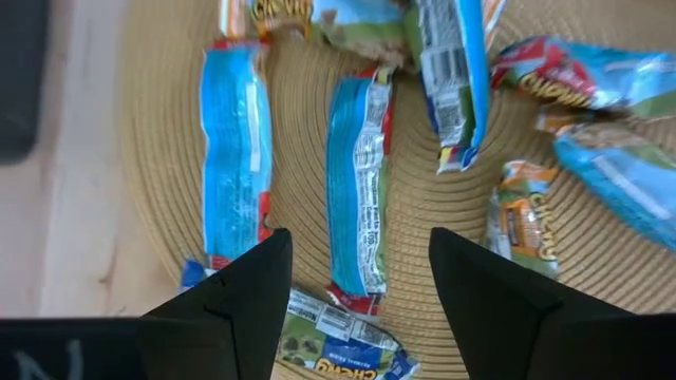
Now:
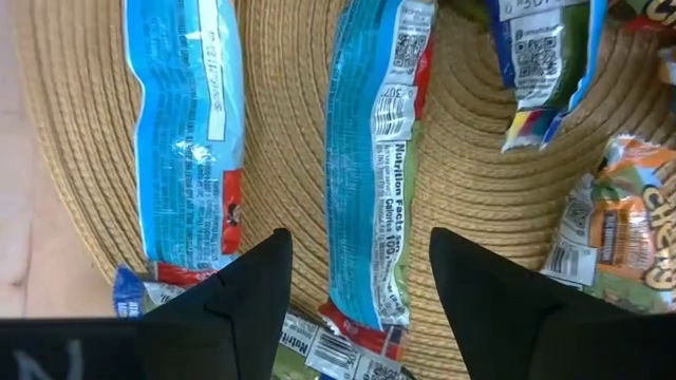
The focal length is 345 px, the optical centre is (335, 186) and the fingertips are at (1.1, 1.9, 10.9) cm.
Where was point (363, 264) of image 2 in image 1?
[352, 252]
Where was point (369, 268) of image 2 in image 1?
[356, 254]
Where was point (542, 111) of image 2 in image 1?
[459, 147]
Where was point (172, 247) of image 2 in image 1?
[224, 244]
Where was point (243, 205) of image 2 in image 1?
[272, 214]
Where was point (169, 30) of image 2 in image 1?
[227, 103]
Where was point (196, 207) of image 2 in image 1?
[241, 216]
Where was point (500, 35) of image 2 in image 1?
[429, 103]
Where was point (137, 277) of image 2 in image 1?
[199, 266]
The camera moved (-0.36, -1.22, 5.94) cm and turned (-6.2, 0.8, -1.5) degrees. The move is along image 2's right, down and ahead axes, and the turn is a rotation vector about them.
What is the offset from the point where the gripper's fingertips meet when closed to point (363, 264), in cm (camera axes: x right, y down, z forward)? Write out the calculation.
Same point in image 1: (352, 252)
Lens distortion: small
Without the rotation = (352, 252) rotated by (6.2, -0.8, 1.5) degrees = (346, 214)
Disparity in y = 214 − 264 = -50 px
Pixels from centre = 214 − 186 = 28 px
Depth = (focal length × move down − pixels from centre × move ahead) ÷ disparity = (345 × (-1.22) − 28 × 5.94) ÷ (-50) = (-420.9 − 166.32) ÷ (-50) = -587.22 ÷ (-50) = 11.7 cm
Right of the camera = (x − centre x) × depth ÷ focal length = (363 − 335) × 11.7 ÷ 345 = 0.9 cm
Down from the camera = (y − centre y) × depth ÷ focal length = (264 − 186) × 11.7 ÷ 345 = 2.6 cm
From the fingertips = (right, down, depth) − fingertips = (0.9, 2.6, 11.7) − (1.1, 1.9, 10.9) = (-0.2, 0.7, 0.8) cm
Between the fingers? maybe
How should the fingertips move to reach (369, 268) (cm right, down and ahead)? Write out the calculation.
Same point in image 1: (356, 254)
Lens distortion: small
Without the rotation = (356, 254) rotated by (6.2, -0.8, 1.5) degrees = (350, 216)
Disparity in y = 216 − 268 = -52 px
Pixels from centre = 216 − 186 = 30 px
Depth = (focal length × move down − pixels from centre × move ahead) ÷ disparity = (345 × (-1.22) − 30 × 5.94) ÷ (-52) = (-420.9 − 178.2) ÷ (-52) = -599.1 ÷ (-52) = 11.5 cm
Right of the camera = (x − centre x) × depth ÷ focal length = (369 − 335) × 11.5 ÷ 345 = 1.1 cm
Down from the camera = (y − centre y) × depth ÷ focal length = (268 − 186) × 11.5 ÷ 345 = 2.7 cm
From the fingertips = (right, down, depth) − fingertips = (1.1, 2.7, 11.5) − (1.1, 1.9, 10.9) = (0.0, 0.8, 0.6) cm
Between the fingers? maybe
